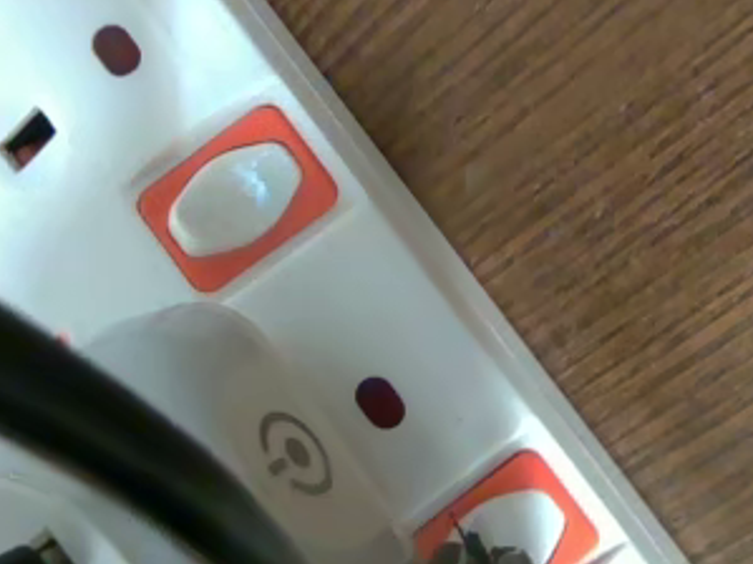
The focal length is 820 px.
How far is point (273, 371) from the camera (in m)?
0.086
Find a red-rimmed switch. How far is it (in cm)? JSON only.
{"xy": [250, 190], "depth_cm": 10.1}
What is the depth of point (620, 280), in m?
0.116
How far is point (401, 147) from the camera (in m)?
0.120
